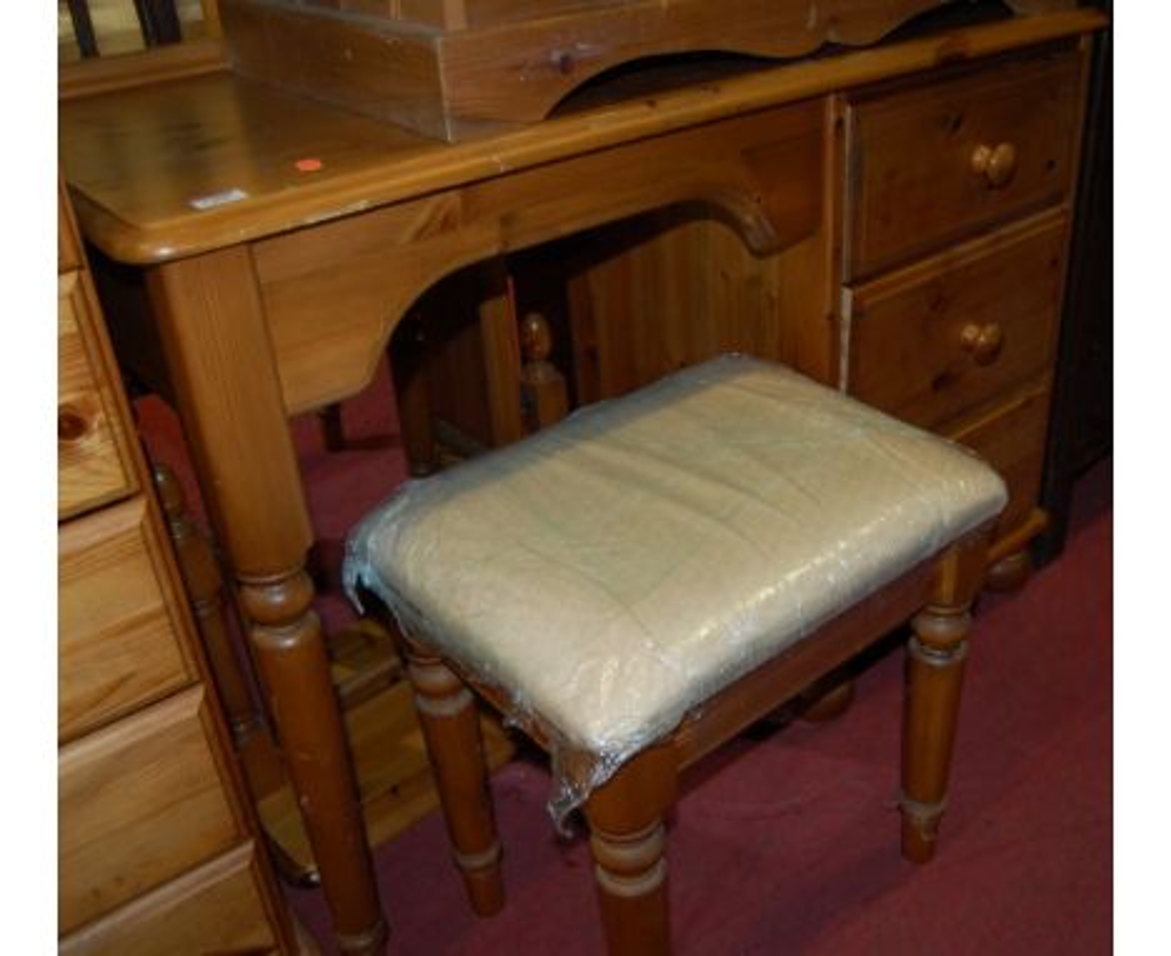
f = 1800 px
would the stool leg @ (459,777) be more than 0.07 metres across
no
How much distance separates the camera from the stool leg @ (459,777)? No need to be exact.
1.7 metres
